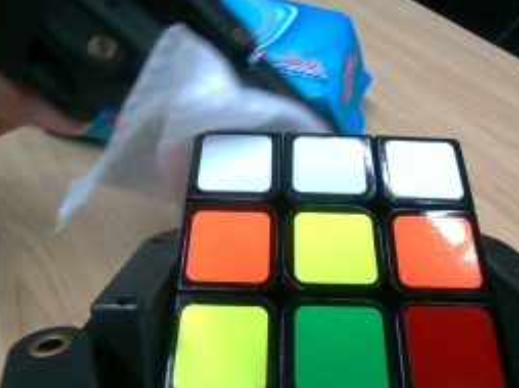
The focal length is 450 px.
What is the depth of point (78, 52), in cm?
10.7
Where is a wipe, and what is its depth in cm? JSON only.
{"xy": [191, 99], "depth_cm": 11.7}
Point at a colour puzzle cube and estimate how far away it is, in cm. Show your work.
Location: (338, 348)
Edge pixels: (176, 288), (491, 288)
Apparent span = 491 − 176 = 315 px
True span ≈ 5.7 cm
Depth = focal length × true span / apparent span = 450 × 5.7 / 315 = 8.1 cm
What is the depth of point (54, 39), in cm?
10.6
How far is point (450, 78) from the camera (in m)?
0.40
